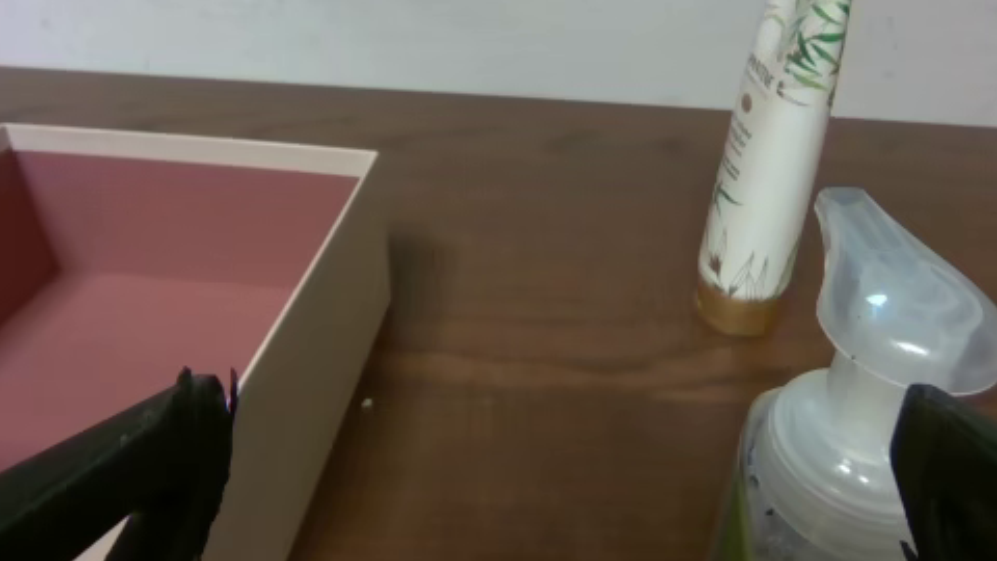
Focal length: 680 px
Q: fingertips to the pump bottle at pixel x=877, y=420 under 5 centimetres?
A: no
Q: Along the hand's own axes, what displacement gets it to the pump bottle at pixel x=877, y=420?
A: right: 6.4 centimetres, down: 2.7 centimetres, forward: 3.1 centimetres
